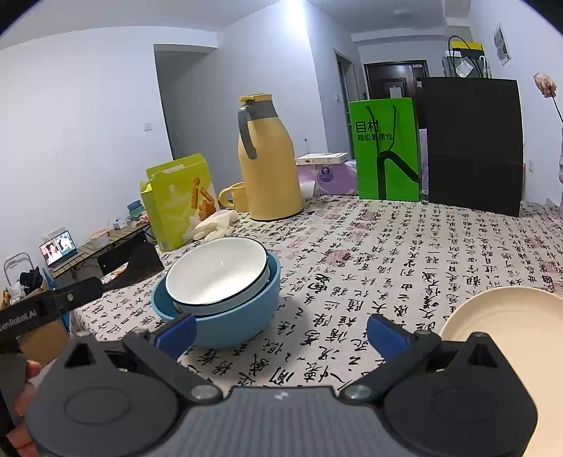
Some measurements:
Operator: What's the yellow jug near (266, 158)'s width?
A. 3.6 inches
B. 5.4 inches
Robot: B
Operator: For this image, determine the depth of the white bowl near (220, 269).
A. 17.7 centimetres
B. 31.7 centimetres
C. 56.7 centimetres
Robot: B
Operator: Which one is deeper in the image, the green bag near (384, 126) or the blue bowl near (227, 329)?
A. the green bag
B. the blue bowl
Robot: A
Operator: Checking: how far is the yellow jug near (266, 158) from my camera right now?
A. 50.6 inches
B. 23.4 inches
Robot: B
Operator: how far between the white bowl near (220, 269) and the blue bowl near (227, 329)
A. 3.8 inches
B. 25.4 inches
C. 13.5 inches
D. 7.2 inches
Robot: A
